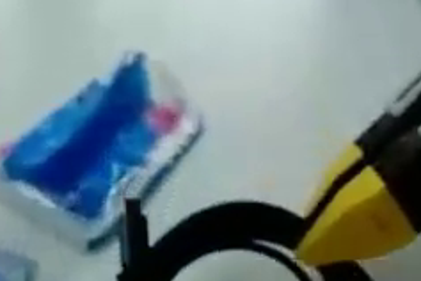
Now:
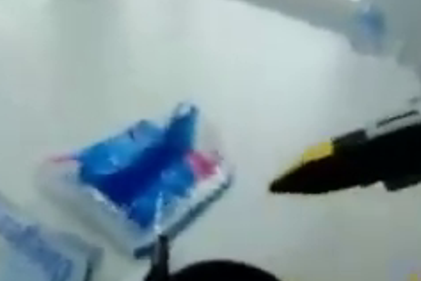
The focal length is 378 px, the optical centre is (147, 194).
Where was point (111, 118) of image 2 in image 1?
[69, 83]
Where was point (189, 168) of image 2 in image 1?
[147, 125]
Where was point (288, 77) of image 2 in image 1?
out of view
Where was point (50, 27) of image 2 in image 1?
[9, 3]
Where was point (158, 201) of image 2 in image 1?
[113, 176]
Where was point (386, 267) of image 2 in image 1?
hidden
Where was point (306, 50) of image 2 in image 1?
out of view
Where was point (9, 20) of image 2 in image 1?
out of view
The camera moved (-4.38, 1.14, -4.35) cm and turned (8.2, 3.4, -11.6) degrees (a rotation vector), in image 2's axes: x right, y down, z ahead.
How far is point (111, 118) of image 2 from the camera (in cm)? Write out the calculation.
Match in image 1: (69, 83)
Lens distortion: too large to triangulate
Depth ≈ 38.4 cm
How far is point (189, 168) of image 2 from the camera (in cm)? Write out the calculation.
Match in image 1: (147, 125)
Lens distortion: small
Corrected for the turn = (147, 125) rotated by (-8.2, -3.4, 11.6) degrees = (133, 179)
Disparity in x = 133 − 189 = -56 px
Pixels from centre = 133 − 147 = -14 px
Depth = (focal length × move right − pixels from centre × move ahead) ÷ disparity = (378 × (-4.38) − (-14) × (-4.35)) ÷ (-56) = (-1655.64 − 60.9) ÷ (-56) = -1716.54 ÷ (-56) = 30.7 cm
